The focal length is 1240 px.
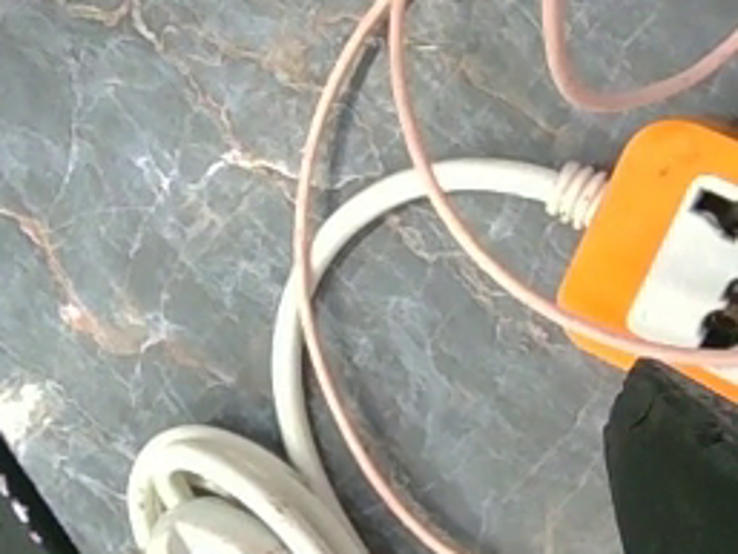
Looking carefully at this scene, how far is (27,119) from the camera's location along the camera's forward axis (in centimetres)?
32.7

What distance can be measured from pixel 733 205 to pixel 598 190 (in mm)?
31

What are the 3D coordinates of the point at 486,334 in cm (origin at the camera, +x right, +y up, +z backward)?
(2.6, -1.3, -28.9)

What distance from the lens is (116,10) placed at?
0.312m

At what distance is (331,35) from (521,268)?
0.070 metres

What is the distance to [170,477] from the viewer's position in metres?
0.303

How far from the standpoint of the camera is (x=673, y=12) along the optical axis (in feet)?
0.867

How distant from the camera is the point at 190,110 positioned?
1.012ft

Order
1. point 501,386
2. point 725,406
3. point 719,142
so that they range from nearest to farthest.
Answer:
point 725,406, point 719,142, point 501,386

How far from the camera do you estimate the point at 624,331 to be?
223 millimetres

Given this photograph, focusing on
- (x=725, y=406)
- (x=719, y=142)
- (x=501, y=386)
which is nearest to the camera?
(x=725, y=406)

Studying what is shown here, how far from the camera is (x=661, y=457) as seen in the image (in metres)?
0.133

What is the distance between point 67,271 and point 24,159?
0.107ft

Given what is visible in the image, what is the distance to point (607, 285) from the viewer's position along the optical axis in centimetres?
24.6

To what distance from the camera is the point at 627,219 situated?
0.797 ft

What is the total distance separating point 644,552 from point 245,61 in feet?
0.629

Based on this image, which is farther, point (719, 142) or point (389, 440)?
point (389, 440)

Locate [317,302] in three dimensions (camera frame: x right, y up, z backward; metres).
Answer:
(-0.013, -0.006, -0.303)

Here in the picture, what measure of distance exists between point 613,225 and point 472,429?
70mm

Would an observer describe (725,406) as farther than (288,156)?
No

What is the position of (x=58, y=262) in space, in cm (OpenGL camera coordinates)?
(-8.4, 0.4, -32.9)

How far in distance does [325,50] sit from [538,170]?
0.200 feet
